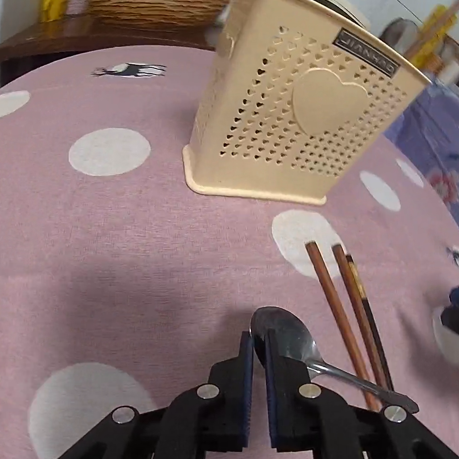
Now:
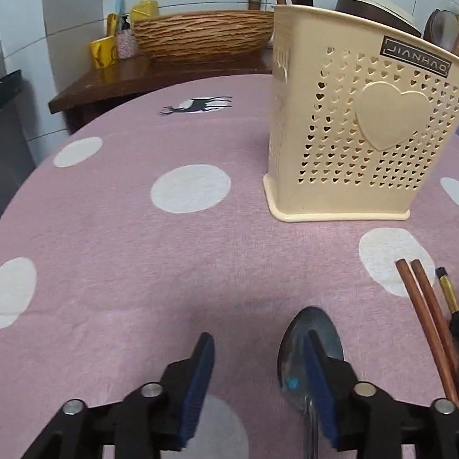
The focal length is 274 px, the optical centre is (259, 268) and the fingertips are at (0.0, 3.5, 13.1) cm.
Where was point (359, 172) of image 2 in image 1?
[282, 152]
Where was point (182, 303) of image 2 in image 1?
[88, 270]
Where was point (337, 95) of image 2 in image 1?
[278, 74]
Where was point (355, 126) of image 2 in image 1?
[288, 107]
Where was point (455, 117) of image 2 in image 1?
[389, 115]
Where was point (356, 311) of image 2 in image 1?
[265, 288]
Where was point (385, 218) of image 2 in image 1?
[301, 201]
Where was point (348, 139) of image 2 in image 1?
[278, 118]
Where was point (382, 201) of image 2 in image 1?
[300, 184]
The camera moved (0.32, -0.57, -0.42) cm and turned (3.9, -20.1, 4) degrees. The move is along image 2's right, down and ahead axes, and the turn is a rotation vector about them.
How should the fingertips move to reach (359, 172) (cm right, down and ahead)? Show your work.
Same point in image 1: (282, 152)
Lens distortion: too large to triangulate
Depth ≈ 17.6 cm
Right of the camera ≈ 7.1 cm
Down from the camera ≈ -6.8 cm
Offset = (right, down, depth) - fingertips = (7.1, -6.8, 17.6) - (0.0, 3.5, 13.1) = (7.1, -10.3, 4.5) cm
Between the fingers? no
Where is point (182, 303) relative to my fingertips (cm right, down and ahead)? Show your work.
Same point in image 1: (88, 270)
Lens distortion: too large to triangulate
Depth ≈ 16.3 cm
Right of the camera ≈ -4.7 cm
Down from the camera ≈ 2.2 cm
Offset = (right, down, depth) - fingertips = (-4.7, 2.2, 16.3) - (0.0, 3.5, 13.1) = (-4.7, -1.3, 3.2) cm
Between the fingers? no
